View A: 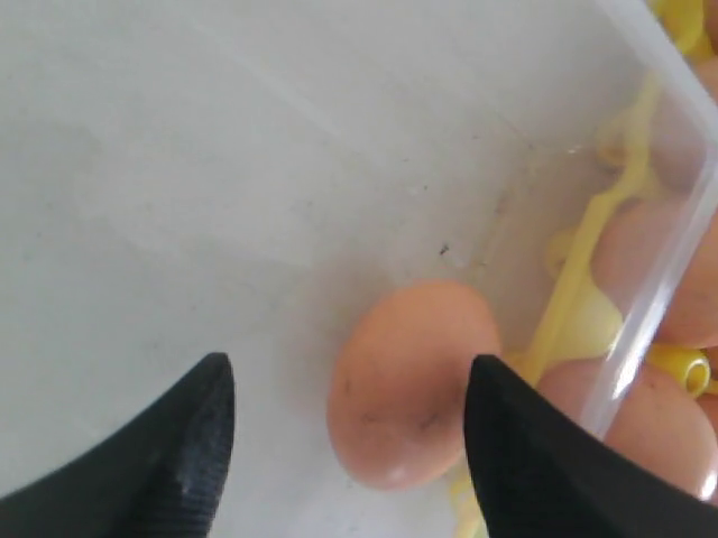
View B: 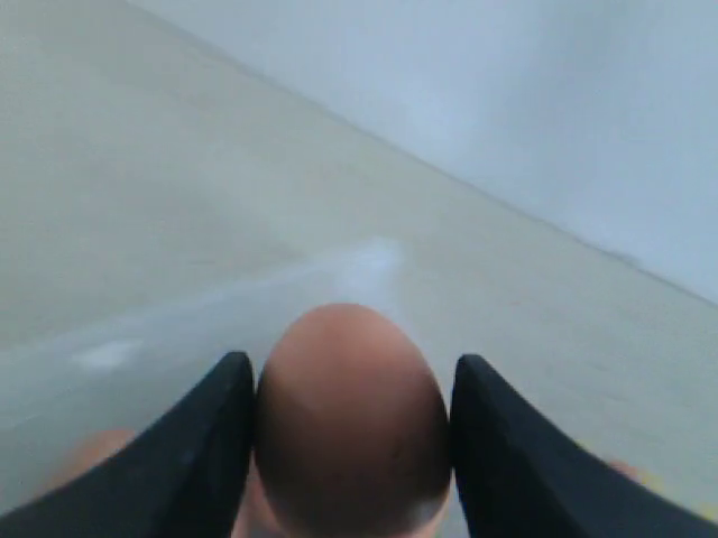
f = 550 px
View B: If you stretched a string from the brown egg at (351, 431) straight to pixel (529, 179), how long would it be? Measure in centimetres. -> 42.1
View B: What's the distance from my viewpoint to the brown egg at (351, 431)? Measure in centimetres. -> 9.8
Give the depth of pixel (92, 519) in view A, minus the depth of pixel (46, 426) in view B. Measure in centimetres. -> -26.8
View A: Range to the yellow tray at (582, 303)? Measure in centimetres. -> 15.4
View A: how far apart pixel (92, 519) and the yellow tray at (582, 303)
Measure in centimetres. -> 13.0
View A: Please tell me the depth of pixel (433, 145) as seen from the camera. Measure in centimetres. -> 16.7
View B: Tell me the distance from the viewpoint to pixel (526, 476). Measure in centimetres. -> 7.5
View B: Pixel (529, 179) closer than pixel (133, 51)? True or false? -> true
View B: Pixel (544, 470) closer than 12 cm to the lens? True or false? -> true
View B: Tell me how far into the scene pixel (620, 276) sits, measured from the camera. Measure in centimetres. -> 49.0
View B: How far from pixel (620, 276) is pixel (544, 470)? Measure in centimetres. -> 46.2
